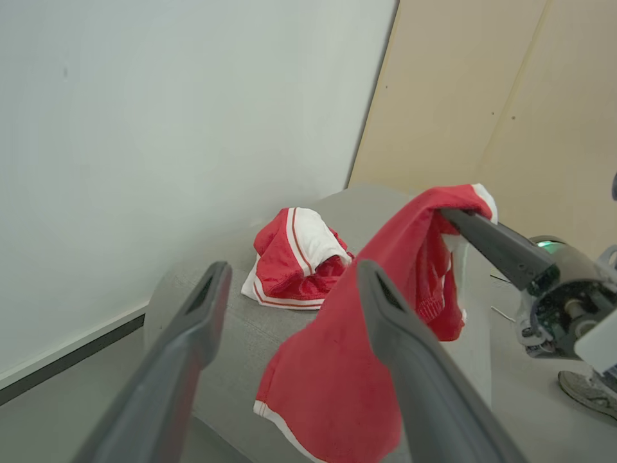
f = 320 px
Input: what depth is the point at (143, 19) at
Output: 54.0 cm
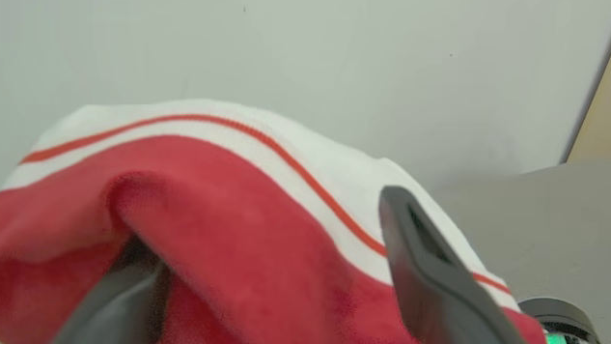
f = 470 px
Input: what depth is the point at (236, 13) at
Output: 69.0 cm
